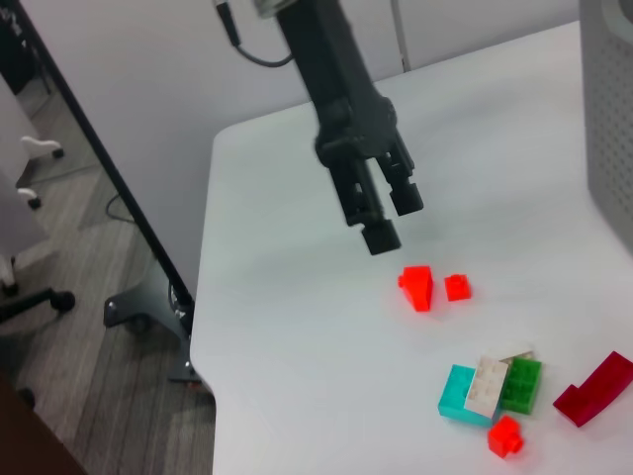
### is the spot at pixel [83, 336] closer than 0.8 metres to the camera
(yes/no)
No.

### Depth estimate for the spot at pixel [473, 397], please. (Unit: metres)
Approximately 0.330 metres.

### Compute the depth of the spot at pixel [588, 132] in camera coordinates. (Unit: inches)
Approximately 16.4 inches.

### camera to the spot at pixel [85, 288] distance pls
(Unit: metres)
Approximately 1.986 metres.

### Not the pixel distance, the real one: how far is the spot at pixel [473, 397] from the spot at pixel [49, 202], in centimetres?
Approximately 257.2 centimetres.

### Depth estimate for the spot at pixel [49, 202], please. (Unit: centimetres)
Approximately 256.9 centimetres.

